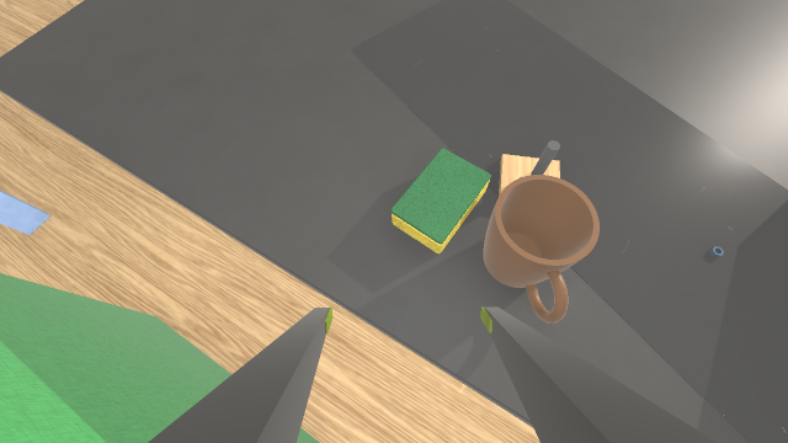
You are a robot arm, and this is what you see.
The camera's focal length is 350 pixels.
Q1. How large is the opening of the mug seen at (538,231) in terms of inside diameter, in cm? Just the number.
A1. 7

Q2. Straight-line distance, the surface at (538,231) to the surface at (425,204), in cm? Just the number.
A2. 12

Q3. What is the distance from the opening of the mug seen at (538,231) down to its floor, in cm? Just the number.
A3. 10

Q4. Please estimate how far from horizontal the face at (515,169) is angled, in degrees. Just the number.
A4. 0

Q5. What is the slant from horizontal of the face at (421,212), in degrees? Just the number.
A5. 0

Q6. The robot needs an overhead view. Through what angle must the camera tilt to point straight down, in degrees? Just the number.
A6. 26

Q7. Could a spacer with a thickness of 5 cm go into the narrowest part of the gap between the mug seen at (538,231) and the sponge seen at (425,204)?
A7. Nope.

